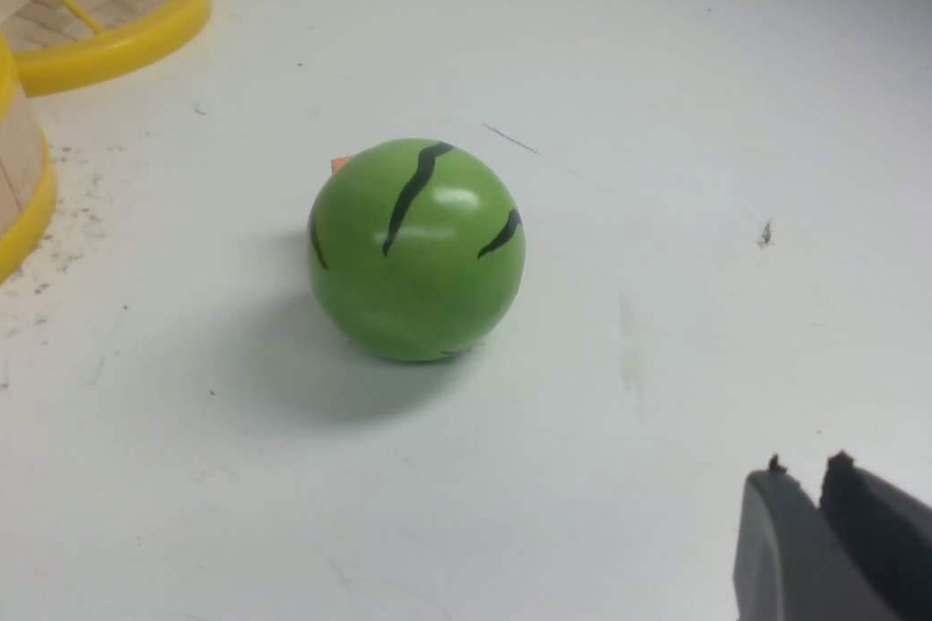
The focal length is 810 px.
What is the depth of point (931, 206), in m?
0.379
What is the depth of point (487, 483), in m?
0.262
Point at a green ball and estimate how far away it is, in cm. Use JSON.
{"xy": [416, 234], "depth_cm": 25.2}
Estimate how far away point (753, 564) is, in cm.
9.3
